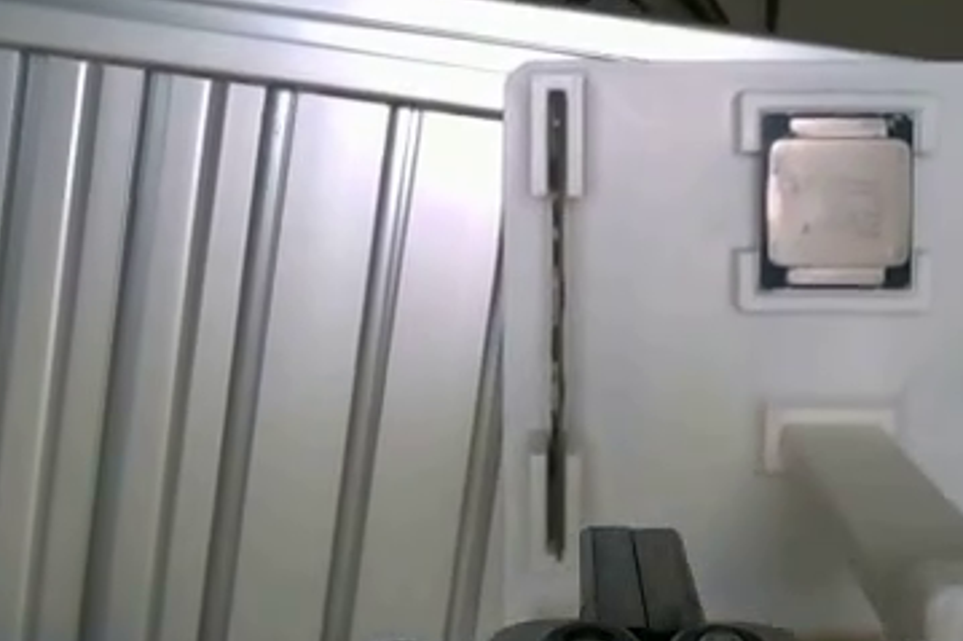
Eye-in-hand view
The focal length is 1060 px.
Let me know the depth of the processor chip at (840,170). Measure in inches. 12.1 inches
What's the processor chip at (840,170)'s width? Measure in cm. 4.2 centimetres
